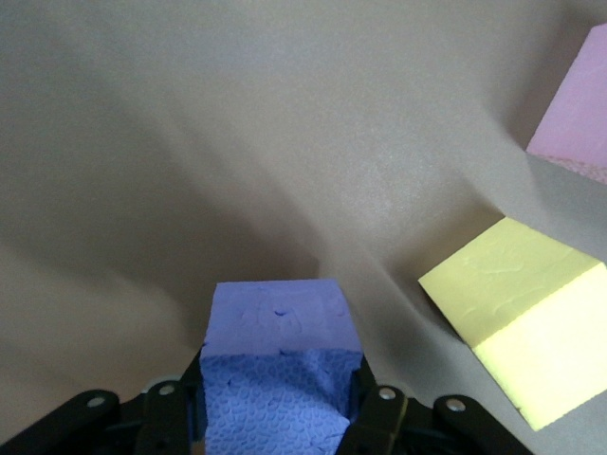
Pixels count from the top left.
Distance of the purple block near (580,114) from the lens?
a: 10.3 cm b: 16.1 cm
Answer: b
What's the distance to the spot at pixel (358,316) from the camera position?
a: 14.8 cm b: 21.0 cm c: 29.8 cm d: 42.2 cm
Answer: b
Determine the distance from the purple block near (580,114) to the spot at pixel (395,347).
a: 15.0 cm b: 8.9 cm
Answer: a
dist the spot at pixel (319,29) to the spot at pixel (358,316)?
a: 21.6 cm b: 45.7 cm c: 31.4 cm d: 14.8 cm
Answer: d
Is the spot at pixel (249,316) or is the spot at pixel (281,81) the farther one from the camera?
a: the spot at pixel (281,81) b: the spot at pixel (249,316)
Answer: a
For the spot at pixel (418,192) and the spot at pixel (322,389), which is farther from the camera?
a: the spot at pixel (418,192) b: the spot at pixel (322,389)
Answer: a
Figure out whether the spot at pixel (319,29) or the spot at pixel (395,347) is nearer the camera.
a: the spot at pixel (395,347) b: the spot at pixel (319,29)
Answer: b
